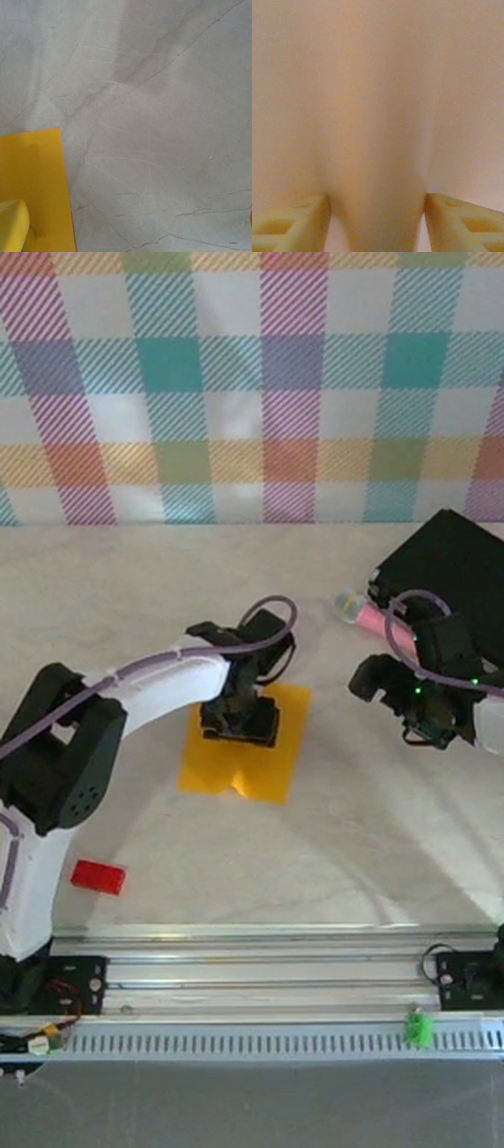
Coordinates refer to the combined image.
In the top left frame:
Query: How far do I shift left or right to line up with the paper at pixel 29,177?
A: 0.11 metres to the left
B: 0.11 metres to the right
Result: A: 0.11 metres to the left
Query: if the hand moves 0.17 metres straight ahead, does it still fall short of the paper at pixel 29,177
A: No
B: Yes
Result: A: No
